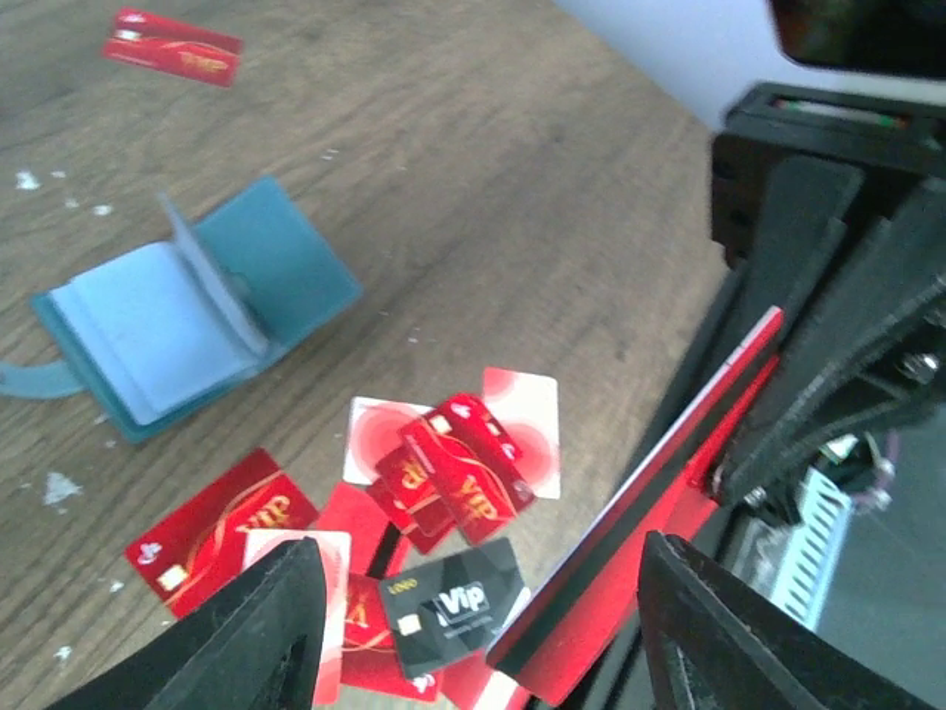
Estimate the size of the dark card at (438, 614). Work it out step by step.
True size ≈ 8.2 cm
Edges: (392, 630), (524, 586)
Size in the image = √((524 − 392)² + (630 − 586)²) = 139 px
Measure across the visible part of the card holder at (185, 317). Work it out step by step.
True size ≈ 15.5 cm
Edges: (83, 384), (301, 215)
Size in the image = √((301 − 83)² + (384 − 215)²) = 276 px
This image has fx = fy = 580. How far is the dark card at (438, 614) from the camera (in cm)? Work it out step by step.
Depth = focal length × true size / size in the image = 580 × 8.2 / 139 = 34.2 cm
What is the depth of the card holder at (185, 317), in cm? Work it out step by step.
Depth = focal length × true size / size in the image = 580 × 15.5 / 276 = 32.6 cm
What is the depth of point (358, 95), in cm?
46.4
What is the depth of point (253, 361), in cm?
33.9
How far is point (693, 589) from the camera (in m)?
0.073
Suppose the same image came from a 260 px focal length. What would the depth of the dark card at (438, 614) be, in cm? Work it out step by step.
Depth = focal length × true size / size in the image = 260 × 8.2 / 139 = 15.3 cm
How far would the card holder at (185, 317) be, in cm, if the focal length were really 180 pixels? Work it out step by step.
Depth = focal length × true size / size in the image = 180 × 15.5 / 276 = 10.1 cm
